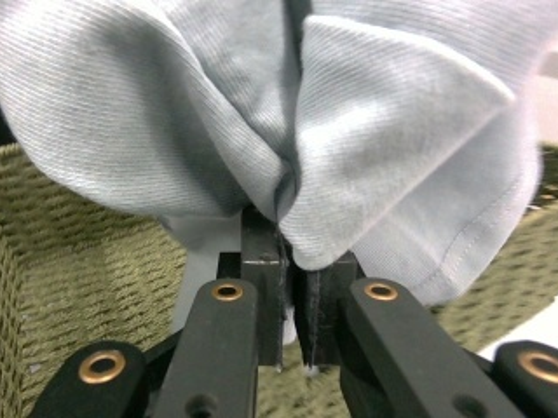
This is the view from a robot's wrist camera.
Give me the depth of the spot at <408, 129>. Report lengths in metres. 0.067 metres from the camera.
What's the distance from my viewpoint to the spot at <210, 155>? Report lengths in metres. Around 0.086 metres.
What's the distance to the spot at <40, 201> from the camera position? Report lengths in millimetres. Estimated at 308 millimetres.
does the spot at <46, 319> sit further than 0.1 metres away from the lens Yes
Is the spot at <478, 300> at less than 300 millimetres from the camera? Yes
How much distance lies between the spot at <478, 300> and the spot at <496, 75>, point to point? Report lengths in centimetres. ~18.0 centimetres
